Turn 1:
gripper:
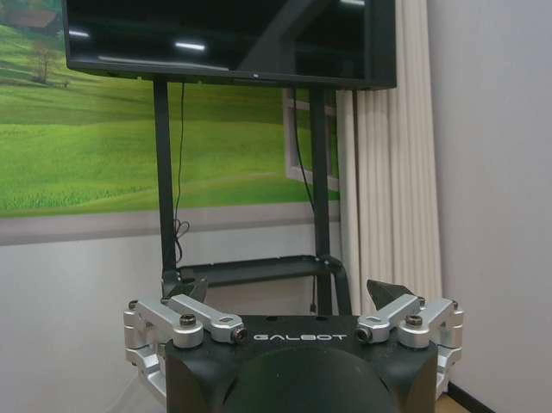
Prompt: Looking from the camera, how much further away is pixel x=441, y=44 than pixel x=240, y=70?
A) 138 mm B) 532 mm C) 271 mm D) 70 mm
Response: C) 271 mm

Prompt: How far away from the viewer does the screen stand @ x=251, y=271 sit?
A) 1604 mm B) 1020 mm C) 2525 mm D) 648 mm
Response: B) 1020 mm

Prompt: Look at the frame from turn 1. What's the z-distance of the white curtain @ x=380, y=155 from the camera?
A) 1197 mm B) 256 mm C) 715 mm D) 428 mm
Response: A) 1197 mm

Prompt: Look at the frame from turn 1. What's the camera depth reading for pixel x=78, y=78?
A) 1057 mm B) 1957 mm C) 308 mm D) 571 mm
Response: A) 1057 mm

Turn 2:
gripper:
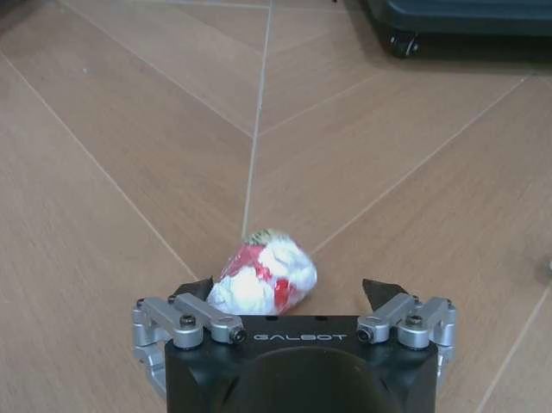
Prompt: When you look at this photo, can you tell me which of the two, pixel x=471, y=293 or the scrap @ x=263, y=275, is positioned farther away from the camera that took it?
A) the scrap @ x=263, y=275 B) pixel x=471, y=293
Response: B) pixel x=471, y=293

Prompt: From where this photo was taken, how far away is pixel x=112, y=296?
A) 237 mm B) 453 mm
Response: A) 237 mm

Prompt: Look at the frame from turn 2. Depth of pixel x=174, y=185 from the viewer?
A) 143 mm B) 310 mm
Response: B) 310 mm

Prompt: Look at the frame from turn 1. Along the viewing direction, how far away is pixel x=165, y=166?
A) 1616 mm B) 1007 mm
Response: B) 1007 mm

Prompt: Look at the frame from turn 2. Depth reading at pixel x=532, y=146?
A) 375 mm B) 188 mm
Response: A) 375 mm

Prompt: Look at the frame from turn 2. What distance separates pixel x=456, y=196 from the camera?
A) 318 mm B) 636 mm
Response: A) 318 mm

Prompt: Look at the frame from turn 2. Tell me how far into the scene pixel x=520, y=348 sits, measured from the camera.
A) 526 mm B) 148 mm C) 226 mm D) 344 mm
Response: C) 226 mm

